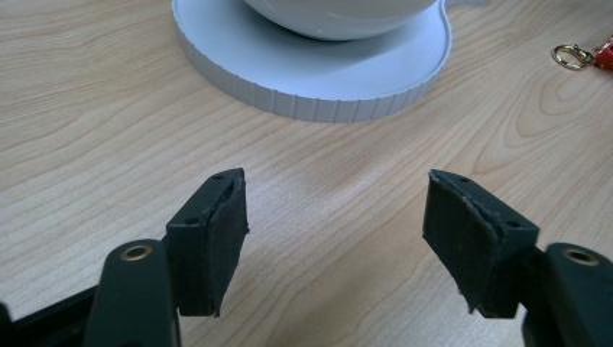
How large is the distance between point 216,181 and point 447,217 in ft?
0.214

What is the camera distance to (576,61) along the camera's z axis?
0.727 feet

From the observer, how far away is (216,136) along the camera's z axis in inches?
5.78

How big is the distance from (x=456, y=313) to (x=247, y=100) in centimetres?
13.1

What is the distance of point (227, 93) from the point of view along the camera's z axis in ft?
0.526

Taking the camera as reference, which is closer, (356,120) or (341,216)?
(341,216)

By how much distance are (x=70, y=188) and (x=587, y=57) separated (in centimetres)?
32.6

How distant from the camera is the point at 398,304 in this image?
11.8 cm

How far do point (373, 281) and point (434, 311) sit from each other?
25 millimetres

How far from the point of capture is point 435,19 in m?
0.202

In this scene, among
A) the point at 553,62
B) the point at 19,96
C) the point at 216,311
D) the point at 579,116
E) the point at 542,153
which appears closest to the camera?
the point at 216,311

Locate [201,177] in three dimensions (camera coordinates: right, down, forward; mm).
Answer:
(-45, 1, 135)

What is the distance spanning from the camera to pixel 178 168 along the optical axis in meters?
0.136

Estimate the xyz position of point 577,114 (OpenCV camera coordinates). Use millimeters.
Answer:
(166, -36, 191)

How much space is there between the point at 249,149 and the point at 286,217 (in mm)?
38

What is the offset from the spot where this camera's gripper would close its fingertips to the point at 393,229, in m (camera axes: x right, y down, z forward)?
(0.028, 0.016, 0.021)

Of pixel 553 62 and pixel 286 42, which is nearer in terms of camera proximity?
pixel 286 42

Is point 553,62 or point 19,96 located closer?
point 19,96

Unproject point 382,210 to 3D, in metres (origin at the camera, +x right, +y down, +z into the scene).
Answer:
(0.033, 0.016, 0.138)

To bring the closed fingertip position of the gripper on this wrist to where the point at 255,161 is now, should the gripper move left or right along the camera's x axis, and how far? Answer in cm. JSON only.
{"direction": "left", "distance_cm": 3.3}

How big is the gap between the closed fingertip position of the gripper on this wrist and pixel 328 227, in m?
0.023

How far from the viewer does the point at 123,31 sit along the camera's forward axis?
0.174 meters

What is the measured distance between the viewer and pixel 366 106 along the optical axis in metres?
0.157

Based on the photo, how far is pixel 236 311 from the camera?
0.360ft

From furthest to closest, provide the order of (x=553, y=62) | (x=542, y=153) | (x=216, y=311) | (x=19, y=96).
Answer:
(x=553, y=62), (x=542, y=153), (x=19, y=96), (x=216, y=311)

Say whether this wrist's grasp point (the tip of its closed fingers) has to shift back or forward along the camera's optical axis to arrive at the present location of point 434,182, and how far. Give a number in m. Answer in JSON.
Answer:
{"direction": "back", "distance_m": 0.021}

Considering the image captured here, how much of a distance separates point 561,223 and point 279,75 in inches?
6.00
